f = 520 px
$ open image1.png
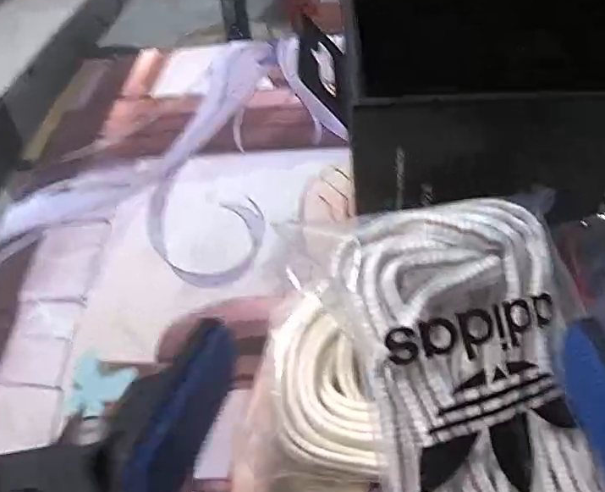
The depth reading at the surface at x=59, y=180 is 23.0 centimetres.
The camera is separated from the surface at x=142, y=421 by 8.0 centimetres.
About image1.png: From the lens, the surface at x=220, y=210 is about 20.5 centimetres away.
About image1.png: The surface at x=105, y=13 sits 36.3 centimetres from the camera.
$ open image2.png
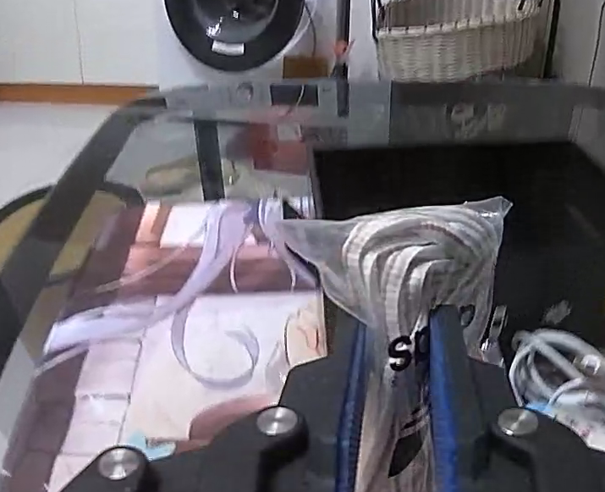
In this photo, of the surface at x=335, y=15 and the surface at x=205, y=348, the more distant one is the surface at x=335, y=15.
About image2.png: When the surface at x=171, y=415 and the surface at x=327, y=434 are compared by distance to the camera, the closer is the surface at x=327, y=434.
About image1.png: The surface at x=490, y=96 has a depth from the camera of 12.0 centimetres.
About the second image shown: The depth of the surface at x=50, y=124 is 175.1 centimetres.
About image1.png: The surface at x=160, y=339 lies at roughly 16.9 centimetres from the camera.
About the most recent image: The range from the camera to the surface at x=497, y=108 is 57.5 centimetres.
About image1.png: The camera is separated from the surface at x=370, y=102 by 12.2 centimetres.
